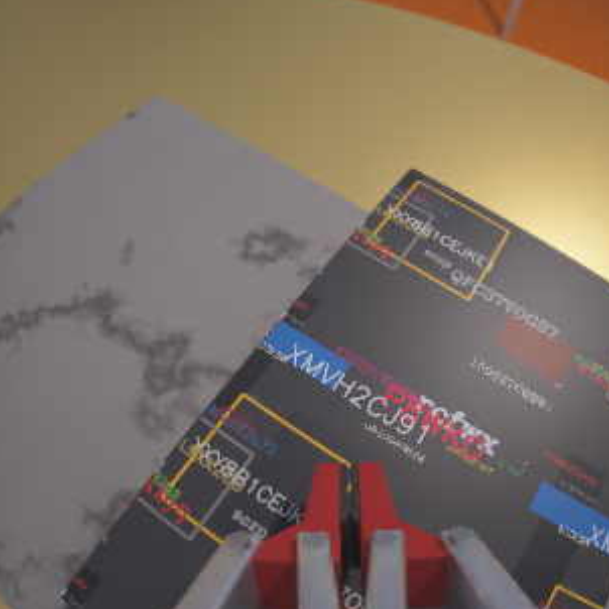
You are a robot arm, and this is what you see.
**In this picture, how far from the camera is the book at x=460, y=432 (cm)?**
15.1

**In this picture, how far from the camera is the spot at x=218, y=448 (cm)?**
14.8

**In this picture, how far from the camera is the spot at x=140, y=343 (cm)?**
19.6

